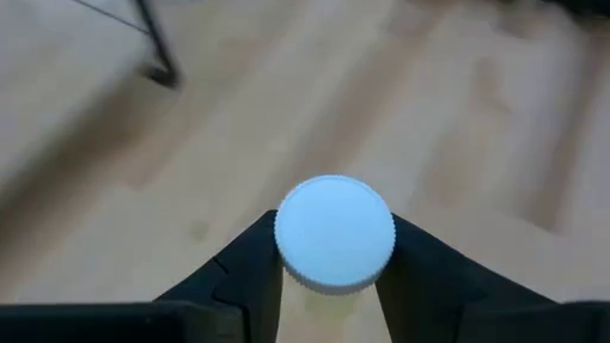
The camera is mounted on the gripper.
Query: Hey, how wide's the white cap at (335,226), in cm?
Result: roughly 2.6 centimeters
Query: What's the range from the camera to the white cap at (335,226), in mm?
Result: I'd estimate 85 millimeters.
